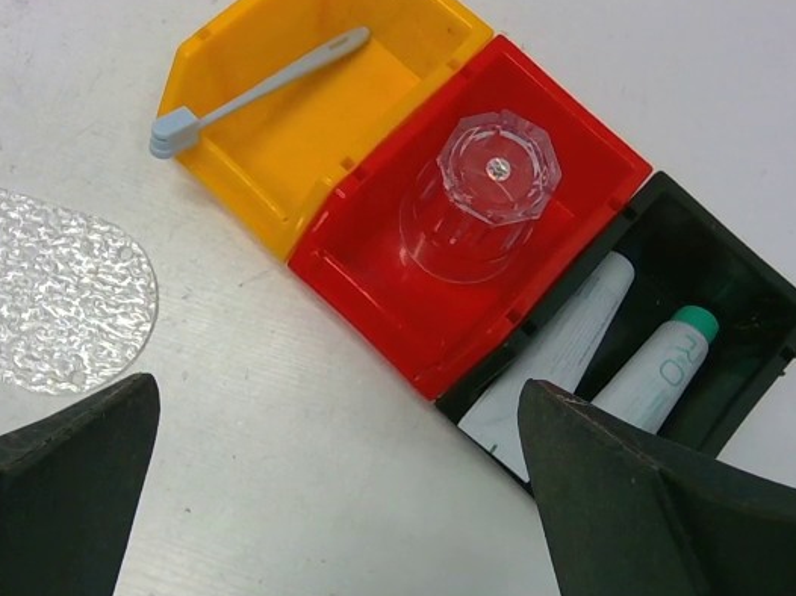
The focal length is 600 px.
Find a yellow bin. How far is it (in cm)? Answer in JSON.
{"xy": [271, 159], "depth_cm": 40.6}
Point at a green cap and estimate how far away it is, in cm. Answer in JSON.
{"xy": [695, 318], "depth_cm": 36.9}
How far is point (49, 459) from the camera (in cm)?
9.4
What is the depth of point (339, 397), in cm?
37.9
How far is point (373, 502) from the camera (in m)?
0.37
